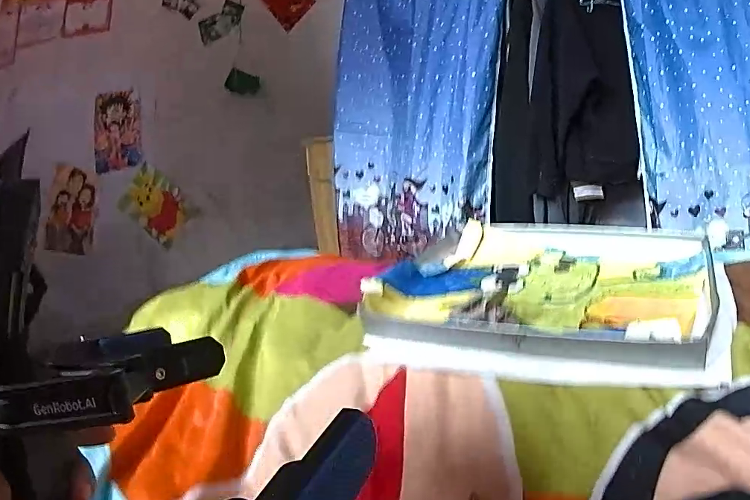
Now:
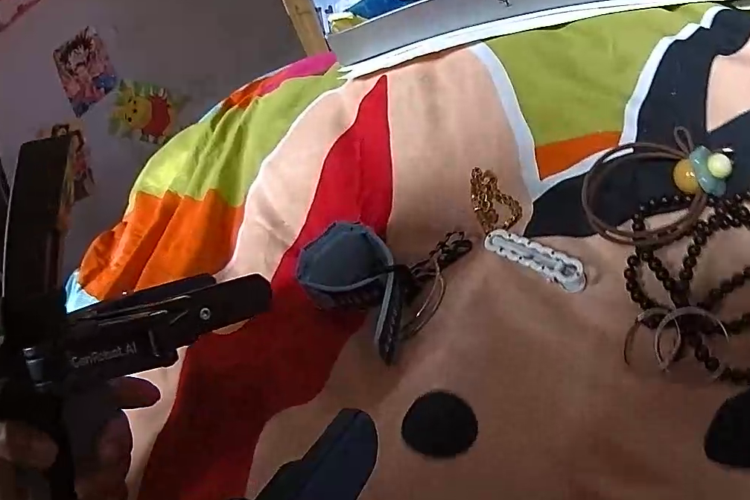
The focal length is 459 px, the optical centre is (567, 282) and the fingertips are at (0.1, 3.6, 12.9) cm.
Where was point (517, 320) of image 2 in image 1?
out of view
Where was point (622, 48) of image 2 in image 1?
[601, 425]
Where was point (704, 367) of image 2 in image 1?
out of view
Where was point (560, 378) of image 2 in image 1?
out of view
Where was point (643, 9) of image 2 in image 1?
[625, 385]
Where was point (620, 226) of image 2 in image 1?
out of view
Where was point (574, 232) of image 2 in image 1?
out of view
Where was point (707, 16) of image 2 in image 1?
[673, 404]
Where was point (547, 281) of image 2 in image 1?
out of view
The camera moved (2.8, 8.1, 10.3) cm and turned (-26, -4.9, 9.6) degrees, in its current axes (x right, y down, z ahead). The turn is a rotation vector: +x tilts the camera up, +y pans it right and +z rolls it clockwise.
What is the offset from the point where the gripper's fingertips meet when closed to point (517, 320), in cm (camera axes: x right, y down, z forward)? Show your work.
Same point in image 1: out of view, so can't triangulate
Depth by eye ≈ 20.1 cm
Right of the camera = (x - centre x) * depth / focal length = (517 - 567) * 20.1 / 459 = -2.2 cm
Down from the camera = (y - centre y) * depth / focal length = (320 - 282) * 20.1 / 459 = 1.7 cm
Offset = (right, down, depth) - fingertips = (-2.2, 1.7, 20.1) - (0.1, 3.6, 12.9) = (-2.3, -1.9, 7.2) cm
If I closed now, would that point be between the fingertips? no
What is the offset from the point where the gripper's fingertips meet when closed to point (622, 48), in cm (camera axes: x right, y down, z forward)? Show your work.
Same point in image 1: (601, 425)
Lens distortion: too large to triangulate
Depth by eye ≈ 24.3 cm
Right of the camera ≈ 3.2 cm
Down from the camera ≈ -13.7 cm
Offset = (right, down, depth) - fingertips = (3.2, -13.7, 24.3) - (0.1, 3.6, 12.9) = (3.1, -17.3, 11.4) cm
If I closed now, would that point be between the fingertips? no
